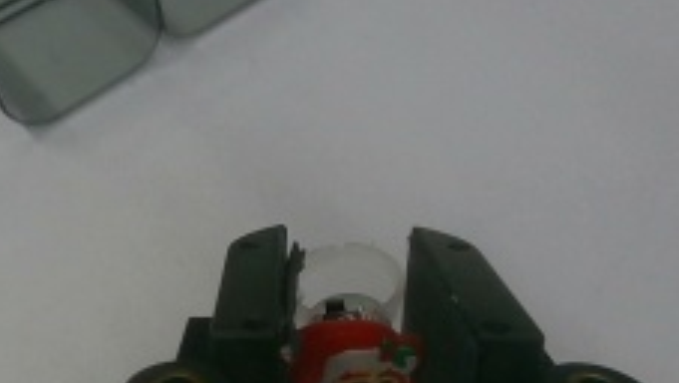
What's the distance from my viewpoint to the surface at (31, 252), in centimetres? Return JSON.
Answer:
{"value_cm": 18.5}
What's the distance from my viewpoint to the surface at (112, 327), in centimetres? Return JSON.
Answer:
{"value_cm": 17.4}
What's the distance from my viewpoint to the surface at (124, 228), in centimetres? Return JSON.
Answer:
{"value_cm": 19.2}
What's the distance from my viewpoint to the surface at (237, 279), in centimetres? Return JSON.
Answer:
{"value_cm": 8.4}
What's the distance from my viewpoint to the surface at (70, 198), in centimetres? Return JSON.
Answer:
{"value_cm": 19.6}
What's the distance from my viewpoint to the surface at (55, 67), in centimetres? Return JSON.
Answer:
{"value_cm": 21.9}
